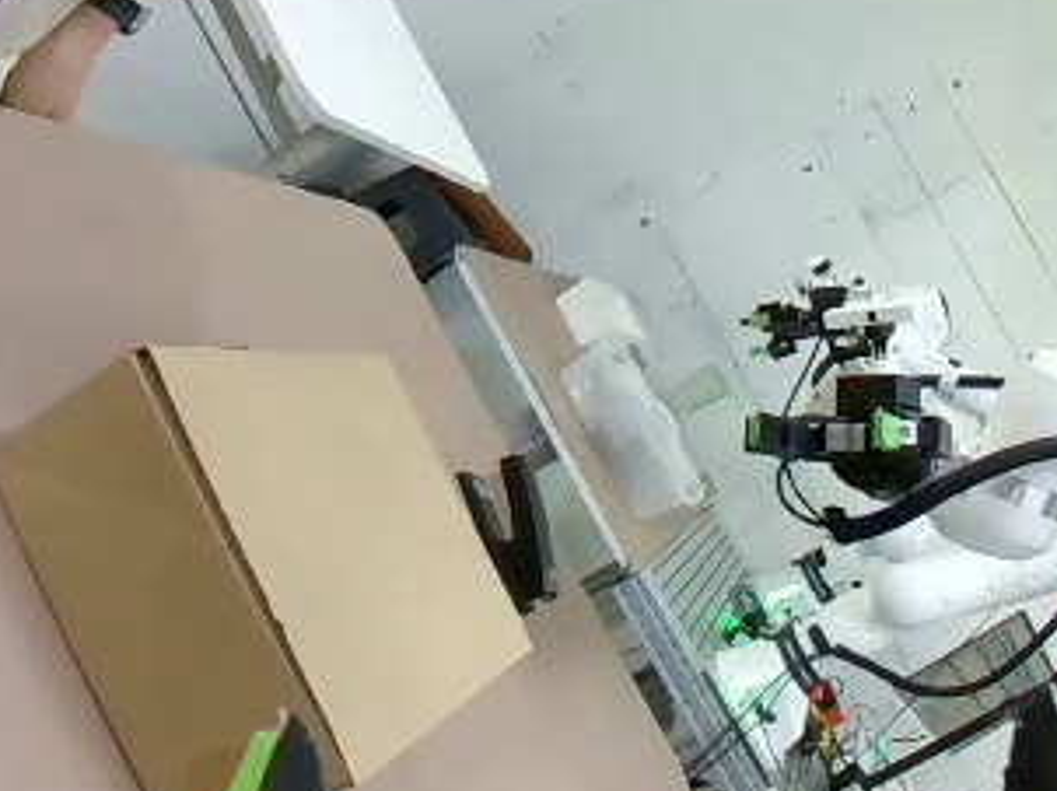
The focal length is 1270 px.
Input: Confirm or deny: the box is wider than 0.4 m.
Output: No
